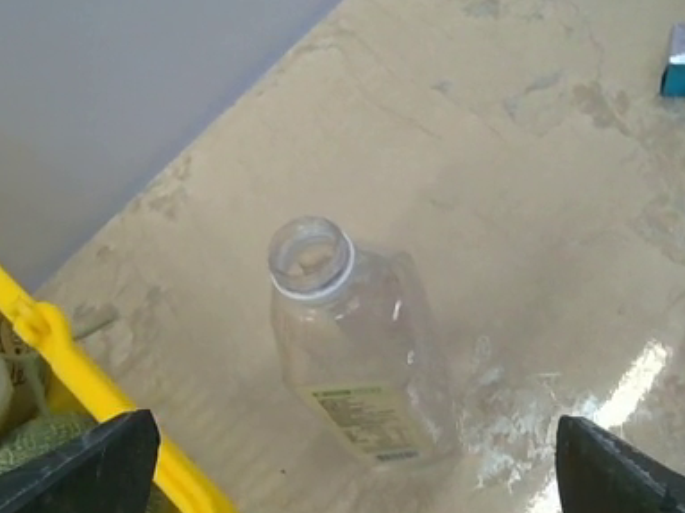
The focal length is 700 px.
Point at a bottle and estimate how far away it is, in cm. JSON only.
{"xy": [362, 360], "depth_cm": 34.5}
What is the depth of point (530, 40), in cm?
66.9
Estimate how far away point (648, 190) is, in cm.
56.3
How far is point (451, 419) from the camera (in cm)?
48.1
